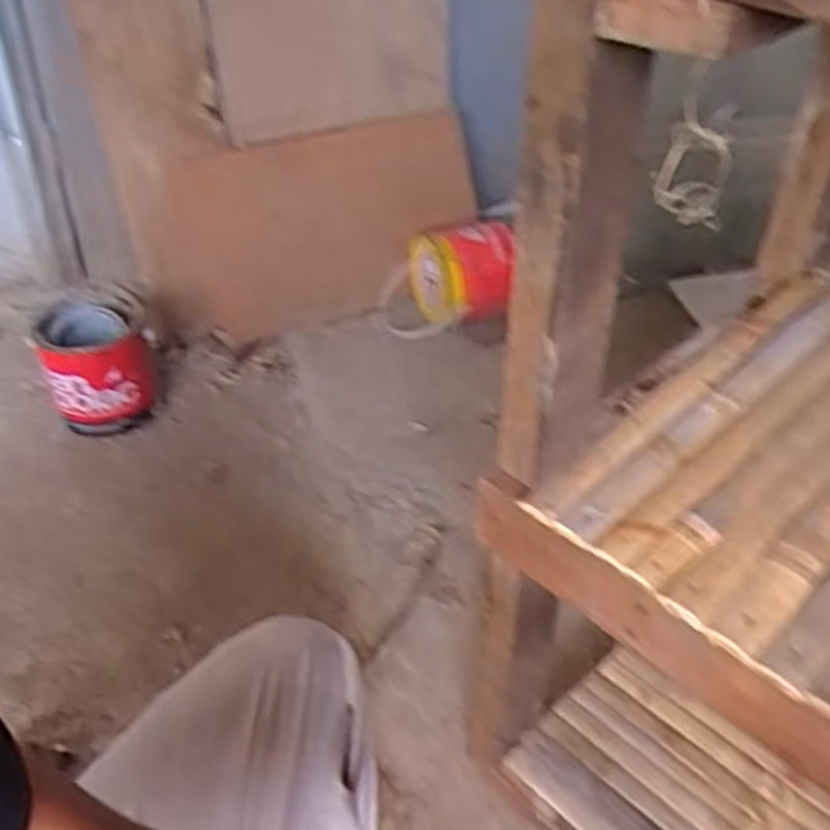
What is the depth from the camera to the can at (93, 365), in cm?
129.4
